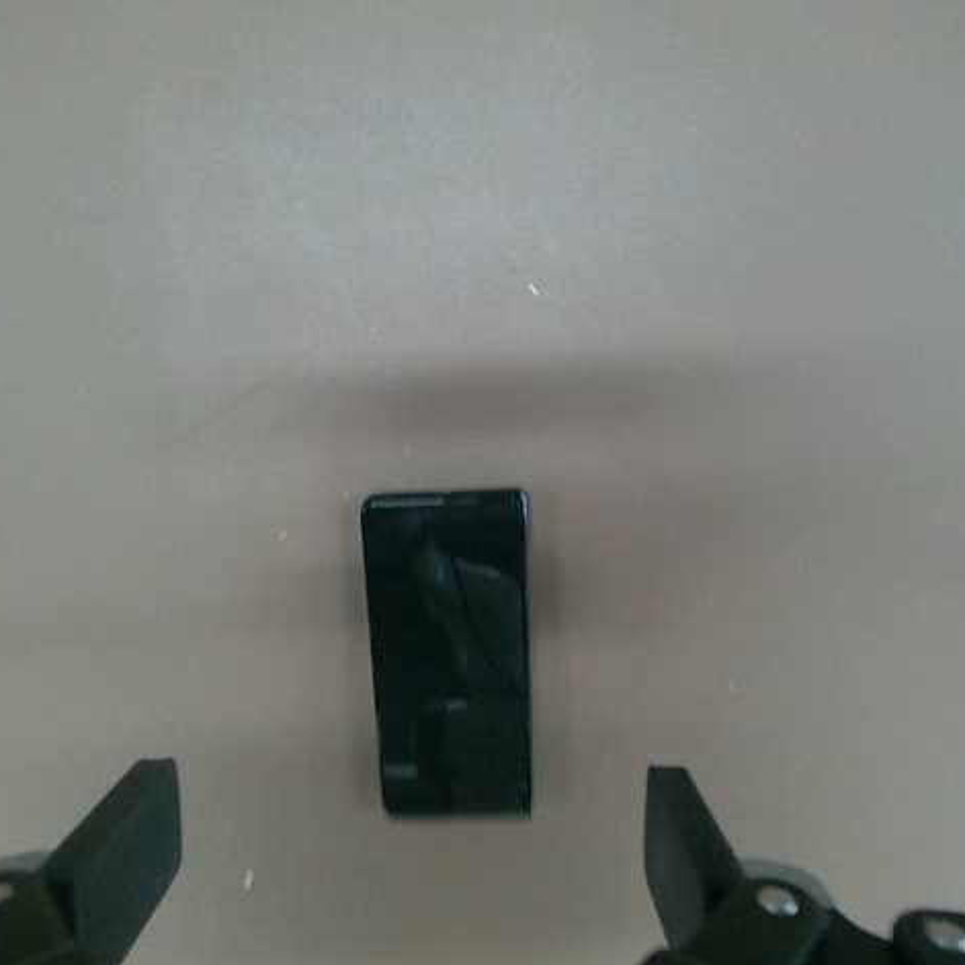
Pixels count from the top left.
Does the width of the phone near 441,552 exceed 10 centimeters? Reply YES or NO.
NO.
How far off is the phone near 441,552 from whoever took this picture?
Depth: 33.9 centimeters.
